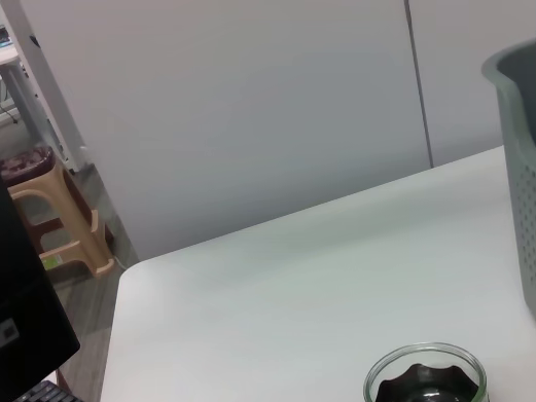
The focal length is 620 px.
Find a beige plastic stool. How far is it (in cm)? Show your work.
Location: (33, 174)
Edges: (26, 152), (84, 263)
Apparent size = √((84 - 26)² + (263 - 152)²) = 125 px
Physical size ≈ 49.8 cm
Depth = focal length · physical size / apparent size = 620 · 49.8 / 125 = 247.0 cm
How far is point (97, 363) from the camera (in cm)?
187.5
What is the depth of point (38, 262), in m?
0.728
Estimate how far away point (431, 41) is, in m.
0.696
